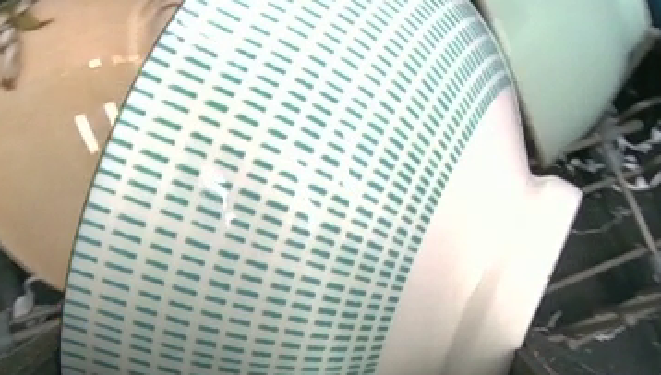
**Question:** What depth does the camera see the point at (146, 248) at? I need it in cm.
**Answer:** 10.5

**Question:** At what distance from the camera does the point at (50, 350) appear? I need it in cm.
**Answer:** 11.9

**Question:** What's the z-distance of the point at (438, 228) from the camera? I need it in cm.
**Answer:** 11.6

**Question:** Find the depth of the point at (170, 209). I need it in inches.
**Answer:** 4.1

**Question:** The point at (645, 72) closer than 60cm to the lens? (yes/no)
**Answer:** Yes

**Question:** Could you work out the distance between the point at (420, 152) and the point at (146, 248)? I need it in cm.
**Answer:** 4.0

